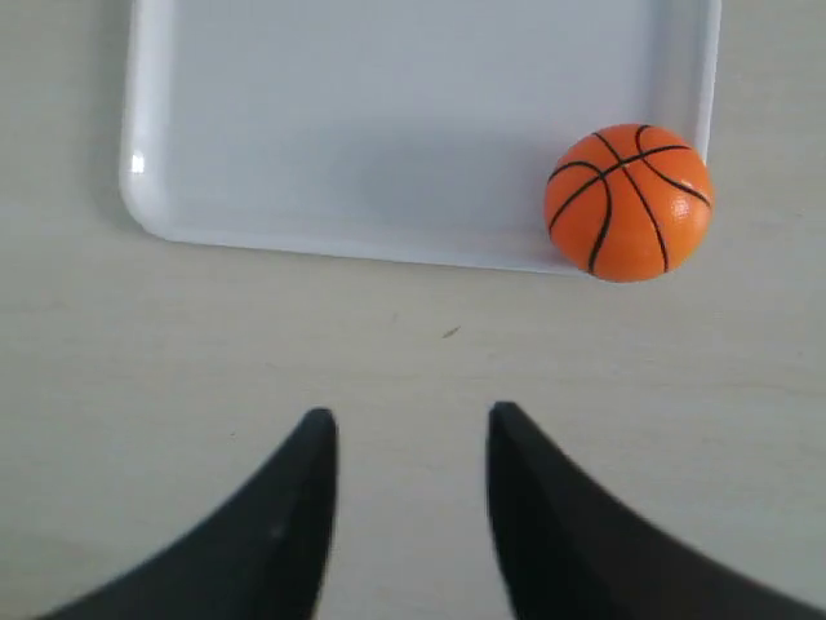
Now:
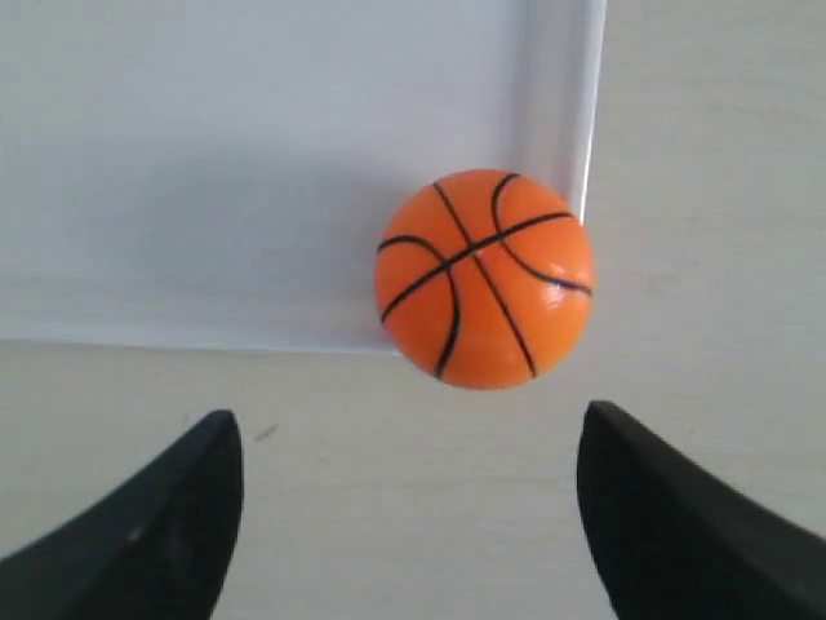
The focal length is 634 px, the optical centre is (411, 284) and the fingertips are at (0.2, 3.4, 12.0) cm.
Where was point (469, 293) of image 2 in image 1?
[619, 194]
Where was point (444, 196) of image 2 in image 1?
[600, 137]
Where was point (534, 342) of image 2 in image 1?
[668, 238]
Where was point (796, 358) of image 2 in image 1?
out of view
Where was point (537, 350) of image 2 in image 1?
[670, 246]
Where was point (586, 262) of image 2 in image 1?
[707, 185]
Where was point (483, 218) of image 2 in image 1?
[629, 146]
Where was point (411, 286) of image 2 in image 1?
[575, 194]
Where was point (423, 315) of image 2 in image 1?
[583, 216]
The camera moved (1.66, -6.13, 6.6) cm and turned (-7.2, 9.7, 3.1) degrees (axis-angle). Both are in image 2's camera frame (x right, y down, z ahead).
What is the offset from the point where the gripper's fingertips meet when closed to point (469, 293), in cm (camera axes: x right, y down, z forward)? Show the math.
Match in image 1: (619, 194)
Lens distortion: small
Without the rotation = (619, 194) rotated by (7.2, -9.7, -3.1) degrees = (502, 108)
Disparity in y = 108 - 293 = -185 px
Pixels from centre = 108 - 284 = -176 px
Depth = (focal length * move down - pixels from centre * move ahead) / disparity = (634 * (-6.13) - (-176) * 6.6) / (-185) = (-3886.42 - (-1161.6)) / (-185) = -2724.82 / (-185) = 14.7 cm
Right of the camera = (x - centre x) * depth / focal length = (469 - 411) * 14.7 / 634 = 1.3 cm
Down from the camera = (y - centre y) * depth / focal length = (293 - 284) * 14.7 / 634 = 0.2 cm
From the fingertips = (right, down, depth) - fingertips = (1.3, 0.2, 14.7) - (0.2, 3.4, 12.0) = (1.1, -3.2, 2.7) cm
Would the fingertips close on that exact spot? no
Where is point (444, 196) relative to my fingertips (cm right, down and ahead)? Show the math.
Match in image 1: (600, 137)
Lens distortion: small
Without the rotation = (600, 137) rotated by (7.2, -9.7, -3.1) degrees = (482, 49)
Disparity in y = 49 - 196 = -147 px
Pixels from centre = 49 - 284 = -235 px
Depth = (focal length * move down - pixels from centre * move ahead) / disparity = (634 * (-6.13) - (-235) * 6.6) / (-147) = (-3886.42 - (-1551)) / (-147) = -2335.42 / (-147) = 15.9 cm
Right of the camera = (x - centre x) * depth / focal length = (444 - 411) * 15.9 / 634 = 0.8 cm
Down from the camera = (y - centre y) * depth / focal length = (196 - 284) * 15.9 / 634 = -2.2 cm
From the fingertips = (right, down, depth) - fingertips = (0.8, -2.2, 15.9) - (0.2, 3.4, 12.0) = (0.6, -5.6, 3.9) cm
Would the fingertips close on that exact spot? no
